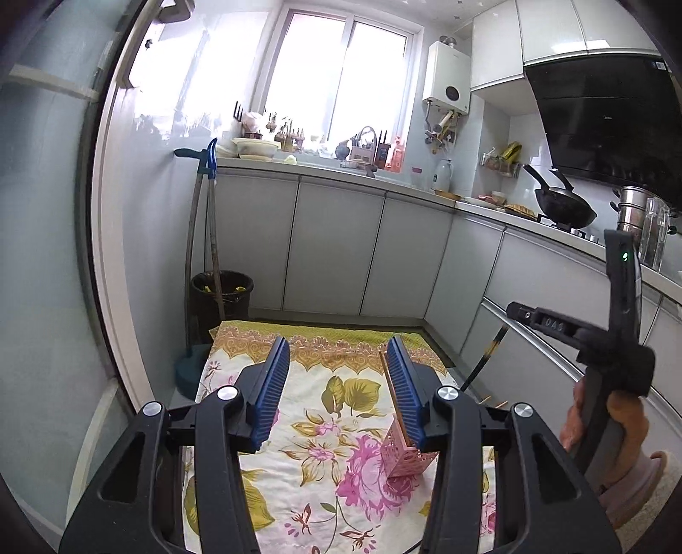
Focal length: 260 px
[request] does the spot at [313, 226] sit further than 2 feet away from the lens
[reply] yes
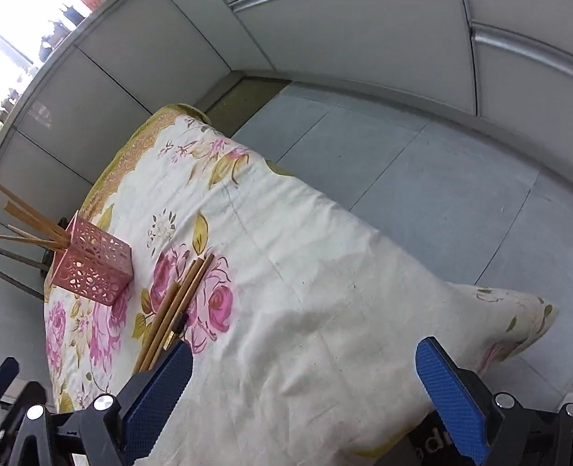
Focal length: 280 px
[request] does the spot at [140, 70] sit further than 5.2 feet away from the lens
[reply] no
